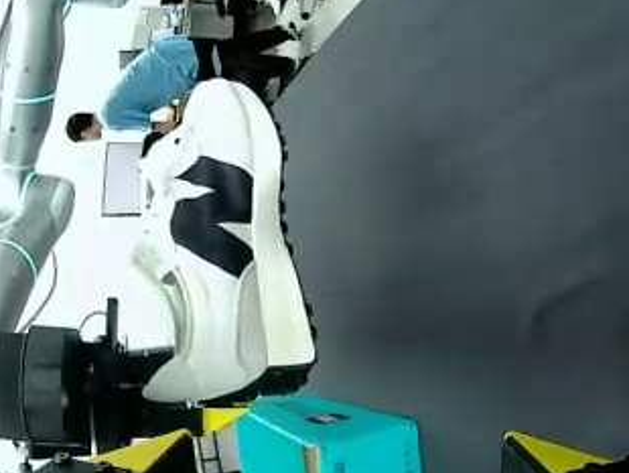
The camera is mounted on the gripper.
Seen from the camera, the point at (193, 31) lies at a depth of 361 centimeters.
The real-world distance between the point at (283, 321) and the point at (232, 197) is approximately 10 centimeters.
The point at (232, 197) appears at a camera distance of 32 centimeters.
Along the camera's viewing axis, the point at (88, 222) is 299 centimeters out.
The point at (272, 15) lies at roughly 343 centimeters from the camera.
